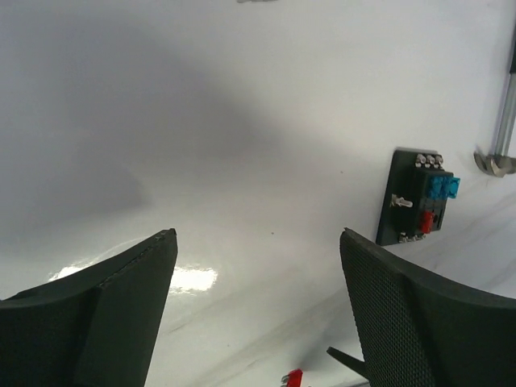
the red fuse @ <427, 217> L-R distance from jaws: right by 15.2 centimetres
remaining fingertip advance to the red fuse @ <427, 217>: 7.5 centimetres
